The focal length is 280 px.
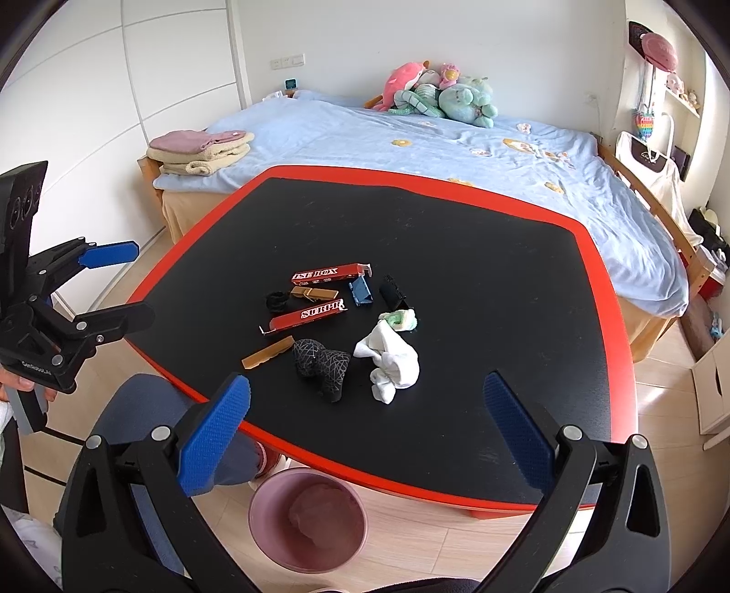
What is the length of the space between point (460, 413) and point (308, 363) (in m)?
0.142

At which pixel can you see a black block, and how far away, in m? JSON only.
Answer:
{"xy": [393, 290], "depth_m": 0.304}

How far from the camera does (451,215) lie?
0.432 metres

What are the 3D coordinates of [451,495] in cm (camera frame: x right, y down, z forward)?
(6.9, 16.1, 17.9)

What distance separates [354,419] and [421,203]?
1.206 feet

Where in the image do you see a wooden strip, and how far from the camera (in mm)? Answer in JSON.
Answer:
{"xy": [267, 352], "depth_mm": 273}

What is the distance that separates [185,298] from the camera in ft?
1.092

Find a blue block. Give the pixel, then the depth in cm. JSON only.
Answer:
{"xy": [362, 290], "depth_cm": 31.5}

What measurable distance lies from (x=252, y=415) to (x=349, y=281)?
19.0cm

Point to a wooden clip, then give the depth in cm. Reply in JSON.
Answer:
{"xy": [315, 293], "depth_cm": 31.5}

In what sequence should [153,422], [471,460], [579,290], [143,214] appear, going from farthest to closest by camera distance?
1. [143,214]
2. [579,290]
3. [153,422]
4. [471,460]

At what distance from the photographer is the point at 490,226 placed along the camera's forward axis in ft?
1.349

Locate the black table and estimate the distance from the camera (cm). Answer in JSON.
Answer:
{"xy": [479, 237], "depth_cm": 39.1}

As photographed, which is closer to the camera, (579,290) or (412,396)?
(412,396)

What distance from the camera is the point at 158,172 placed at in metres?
0.813

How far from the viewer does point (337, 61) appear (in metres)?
1.221

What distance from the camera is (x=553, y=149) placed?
93.7 centimetres

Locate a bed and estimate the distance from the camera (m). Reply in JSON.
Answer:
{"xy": [456, 151], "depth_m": 0.809}

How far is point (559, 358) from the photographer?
0.828 ft

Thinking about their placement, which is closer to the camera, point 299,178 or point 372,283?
point 372,283

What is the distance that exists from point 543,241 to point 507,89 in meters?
1.283

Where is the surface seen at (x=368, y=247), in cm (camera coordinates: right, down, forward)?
(0.5, -6.7, 38.2)

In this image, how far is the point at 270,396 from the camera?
245 millimetres
